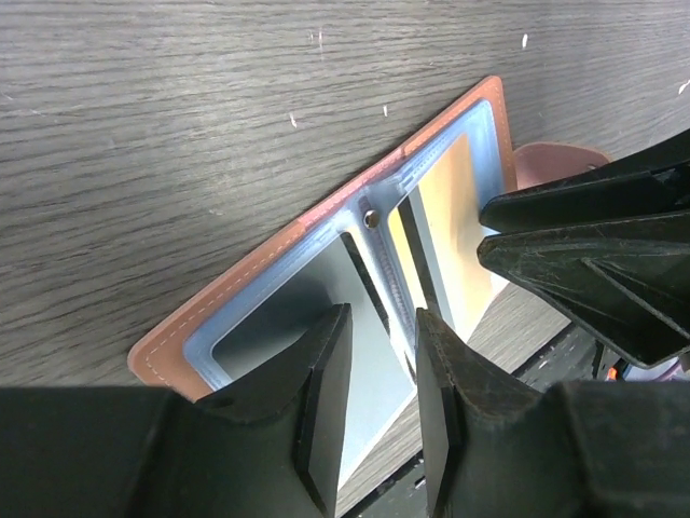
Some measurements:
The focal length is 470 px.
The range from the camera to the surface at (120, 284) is 0.11 metres.
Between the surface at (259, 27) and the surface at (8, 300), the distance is 0.08 metres.
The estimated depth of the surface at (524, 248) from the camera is 0.16 metres.
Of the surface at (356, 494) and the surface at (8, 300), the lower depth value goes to the surface at (8, 300).
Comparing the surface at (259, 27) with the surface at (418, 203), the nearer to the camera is the surface at (259, 27).
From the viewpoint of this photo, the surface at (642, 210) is 0.17 metres away.
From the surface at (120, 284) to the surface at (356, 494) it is 0.15 metres.
